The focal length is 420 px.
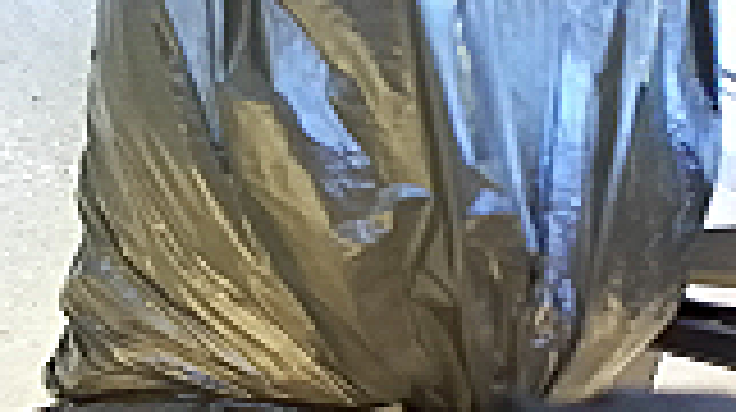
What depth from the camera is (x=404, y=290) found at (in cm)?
12.6

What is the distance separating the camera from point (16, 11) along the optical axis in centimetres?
47.8

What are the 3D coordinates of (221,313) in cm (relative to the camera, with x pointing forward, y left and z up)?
(14.2, 5.0, -3.7)

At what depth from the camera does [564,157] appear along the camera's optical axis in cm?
12.2

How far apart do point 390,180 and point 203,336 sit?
0.09 metres

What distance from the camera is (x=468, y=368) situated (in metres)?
0.12

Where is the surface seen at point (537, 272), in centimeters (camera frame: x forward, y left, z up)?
(12.0, -4.9, -1.9)

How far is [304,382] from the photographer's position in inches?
5.49

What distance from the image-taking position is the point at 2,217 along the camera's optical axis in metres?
0.46

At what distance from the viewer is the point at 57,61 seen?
490mm

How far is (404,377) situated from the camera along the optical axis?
0.13 meters

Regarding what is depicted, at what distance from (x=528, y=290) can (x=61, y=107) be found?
56.2 cm

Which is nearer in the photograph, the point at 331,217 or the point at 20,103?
the point at 331,217

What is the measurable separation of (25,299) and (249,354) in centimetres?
45.7

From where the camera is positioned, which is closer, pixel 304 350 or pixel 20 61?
pixel 304 350

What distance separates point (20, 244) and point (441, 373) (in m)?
0.52

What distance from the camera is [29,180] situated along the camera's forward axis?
47.1 centimetres

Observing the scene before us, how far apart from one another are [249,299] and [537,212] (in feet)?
0.31

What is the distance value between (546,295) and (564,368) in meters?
0.03

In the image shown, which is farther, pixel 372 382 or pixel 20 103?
pixel 20 103

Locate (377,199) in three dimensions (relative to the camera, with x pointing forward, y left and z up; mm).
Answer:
(125, -3, 2)
